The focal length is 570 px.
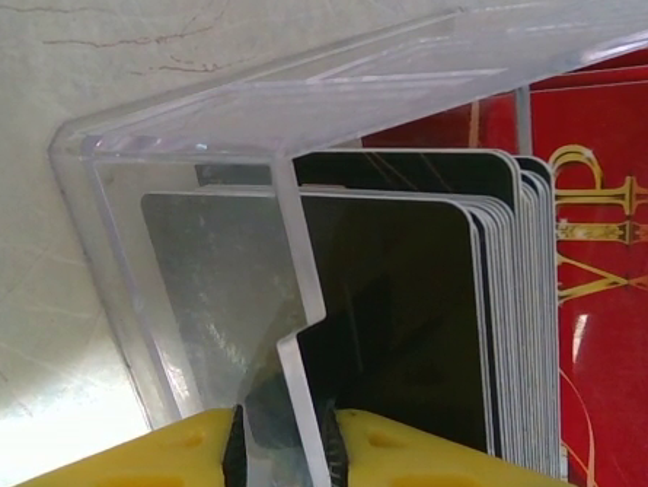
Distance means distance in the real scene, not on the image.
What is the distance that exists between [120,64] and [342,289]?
0.05 metres

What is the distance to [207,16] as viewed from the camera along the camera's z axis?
0.10 m

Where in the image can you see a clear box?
(261, 98)

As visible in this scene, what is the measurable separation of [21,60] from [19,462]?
7.1 centimetres

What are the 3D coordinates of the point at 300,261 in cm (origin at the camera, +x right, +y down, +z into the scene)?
(-0.3, 0.2, 7.7)

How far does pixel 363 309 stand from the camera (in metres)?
0.08

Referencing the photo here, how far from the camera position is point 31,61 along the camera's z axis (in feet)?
0.28

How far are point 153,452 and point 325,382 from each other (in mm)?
25

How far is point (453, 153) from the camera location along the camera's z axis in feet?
0.24

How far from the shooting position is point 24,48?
0.276 feet

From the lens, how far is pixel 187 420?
83mm

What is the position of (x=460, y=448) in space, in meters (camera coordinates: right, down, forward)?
(0.018, 0.026, 0.076)

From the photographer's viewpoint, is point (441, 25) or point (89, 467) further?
point (441, 25)

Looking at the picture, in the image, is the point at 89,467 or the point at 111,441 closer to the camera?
the point at 89,467

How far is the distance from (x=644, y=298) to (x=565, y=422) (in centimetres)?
3.0

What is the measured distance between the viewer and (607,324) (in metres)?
0.10

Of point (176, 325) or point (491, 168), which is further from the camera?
point (176, 325)

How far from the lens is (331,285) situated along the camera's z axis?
3.09 inches
